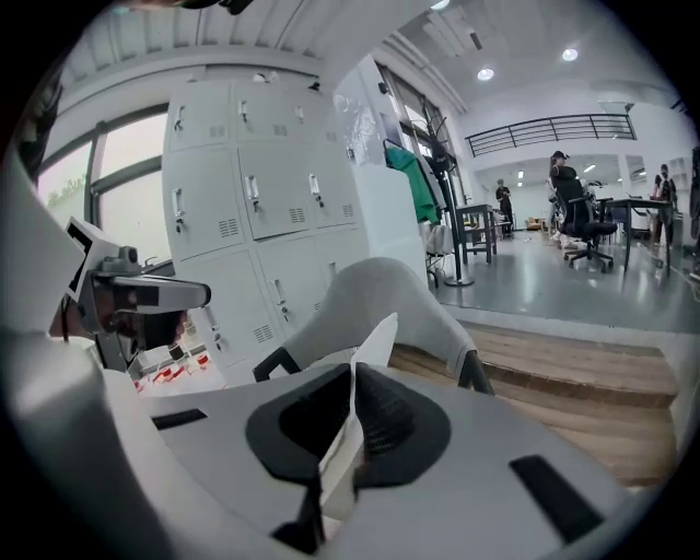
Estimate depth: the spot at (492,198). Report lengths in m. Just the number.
4.199

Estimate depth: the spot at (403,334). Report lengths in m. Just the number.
0.473

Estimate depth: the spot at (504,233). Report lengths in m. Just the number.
3.447

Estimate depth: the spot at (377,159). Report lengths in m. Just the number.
1.065

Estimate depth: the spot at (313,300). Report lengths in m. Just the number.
0.787

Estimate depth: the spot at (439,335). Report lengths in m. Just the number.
0.370

